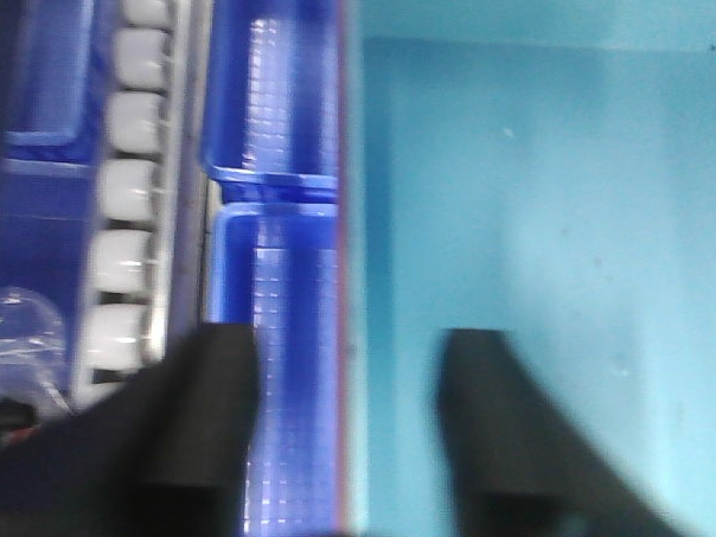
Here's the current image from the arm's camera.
dist pixel (464, 492) to pixel (543, 133)? Measure in millimeters.

211 mm

Pick the nearer of pixel (102, 526) and pixel (538, 178).

pixel (102, 526)

Tell me the distance from the viewpoint to pixel (517, 136). Measure in millimeters.

267 mm

please estimate depth for pixel (543, 133)
Measure in millimeters.

268 mm

Pixel (198, 37) vs pixel (675, 309): is the first one nearer the camera? Write 1 for yes and 0 for no.

0

Tell me the distance from the camera to pixel (464, 492). Measure in millimeters.

93 mm

How far would I have to move to get from pixel (198, 37) to pixel (517, 136) in a straight line? Measure in millimeters.

212 mm

I want to know how far pixel (675, 309) is from pixel (538, 178). Measure in millimeters.

81 mm

